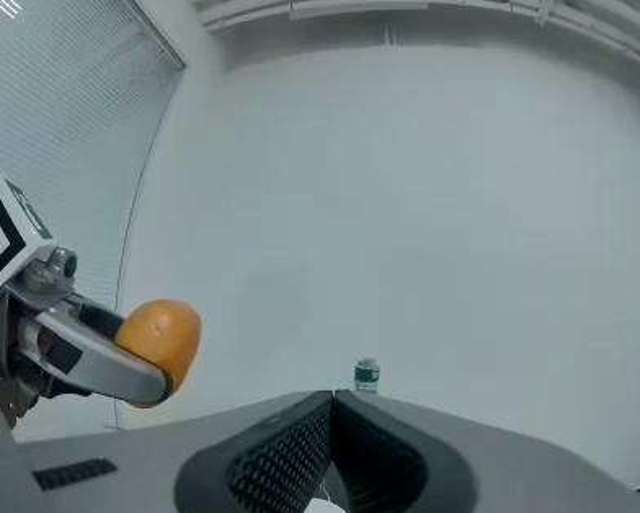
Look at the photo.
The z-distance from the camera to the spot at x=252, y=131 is 47.5 in.
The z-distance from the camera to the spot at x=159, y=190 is 42.2 in.
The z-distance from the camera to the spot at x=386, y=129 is 40.9 in.
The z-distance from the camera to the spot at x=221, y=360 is 38.3 in.
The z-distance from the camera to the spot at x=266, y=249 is 40.6 in.
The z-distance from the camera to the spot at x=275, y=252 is 40.2 in.
